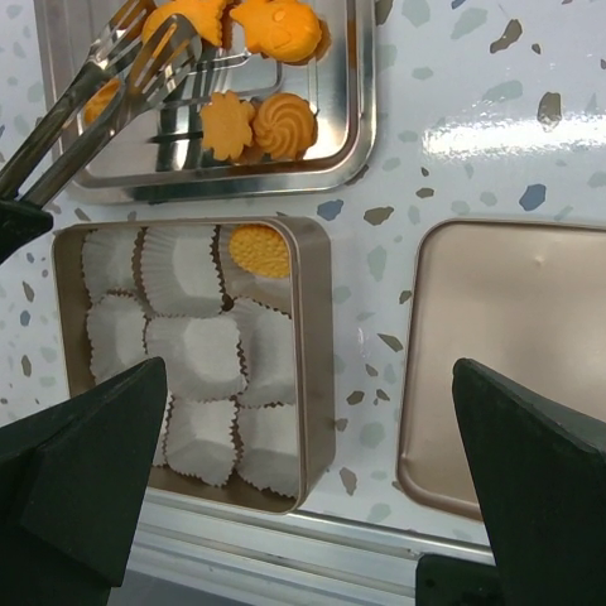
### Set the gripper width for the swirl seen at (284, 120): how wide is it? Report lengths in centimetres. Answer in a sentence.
The true width of the swirl seen at (284, 120) is 3.8 centimetres.

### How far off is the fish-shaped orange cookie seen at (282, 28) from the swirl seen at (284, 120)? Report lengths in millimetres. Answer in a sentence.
A string stretched from the swirl seen at (284, 120) to the fish-shaped orange cookie seen at (282, 28) would measure 52 millimetres.

